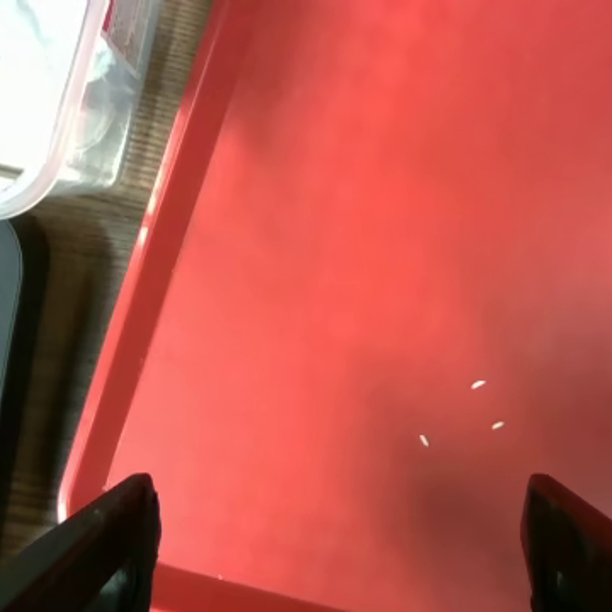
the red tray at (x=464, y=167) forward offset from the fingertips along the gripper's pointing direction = 0.17 m.
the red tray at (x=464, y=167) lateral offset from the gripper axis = Right by 0.05 m.
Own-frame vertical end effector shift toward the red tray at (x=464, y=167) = Up.
